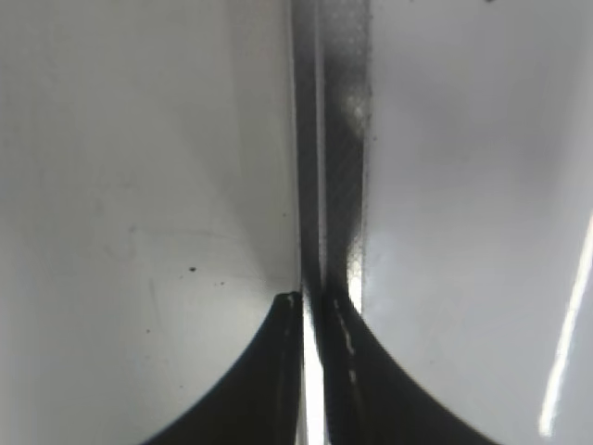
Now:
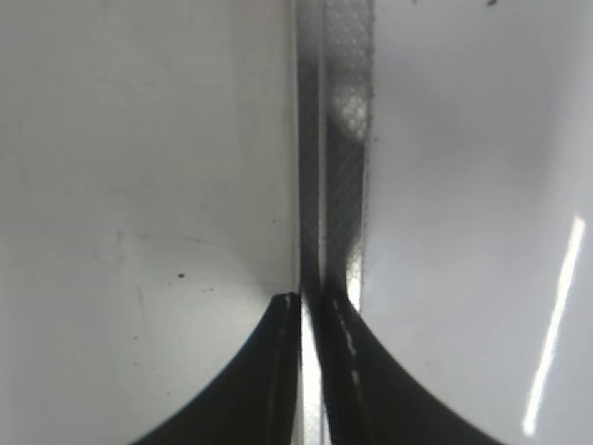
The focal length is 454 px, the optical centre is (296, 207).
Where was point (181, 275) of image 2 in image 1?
[192, 269]
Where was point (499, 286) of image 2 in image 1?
[512, 282]
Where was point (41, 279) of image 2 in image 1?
[56, 273]
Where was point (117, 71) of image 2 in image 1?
[128, 69]
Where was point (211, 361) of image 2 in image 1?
[222, 355]
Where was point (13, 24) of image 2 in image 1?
[28, 24]
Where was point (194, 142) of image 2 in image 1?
[203, 137]
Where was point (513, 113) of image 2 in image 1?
[524, 105]
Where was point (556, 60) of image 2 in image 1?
[567, 51]
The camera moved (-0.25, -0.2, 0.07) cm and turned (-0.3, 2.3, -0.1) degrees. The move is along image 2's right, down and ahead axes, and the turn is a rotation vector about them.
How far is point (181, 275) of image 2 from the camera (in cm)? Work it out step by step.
Same point in image 1: (192, 269)
Lens distortion: small
Corrected for the turn = (192, 269) rotated by (0.3, -2.3, 0.1) degrees = (173, 267)
Disparity in x = 173 - 181 = -8 px, too small to triangulate
Depth ~ 12.0 cm
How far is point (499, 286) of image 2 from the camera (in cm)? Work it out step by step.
Same point in image 1: (512, 282)
Lens distortion: small
Corrected for the turn = (512, 282) rotated by (0.3, -2.3, 0.1) degrees = (490, 279)
Disparity in x = 490 - 499 = -9 px, too small to triangulate
Depth ~ 12.7 cm
